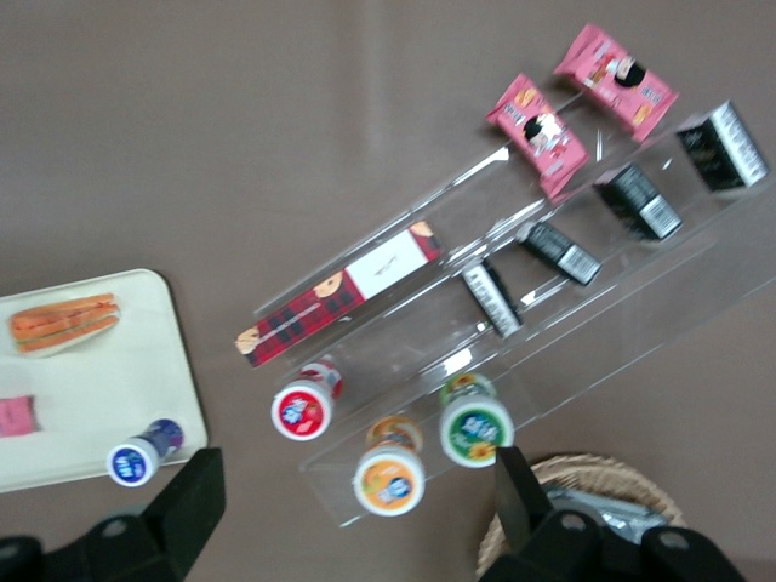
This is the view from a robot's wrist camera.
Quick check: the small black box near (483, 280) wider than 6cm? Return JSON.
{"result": false}
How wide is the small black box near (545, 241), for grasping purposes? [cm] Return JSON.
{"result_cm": 3.0}
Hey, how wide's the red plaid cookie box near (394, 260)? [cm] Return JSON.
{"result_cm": 4.1}
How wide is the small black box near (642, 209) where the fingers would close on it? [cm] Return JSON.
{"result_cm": 4.0}
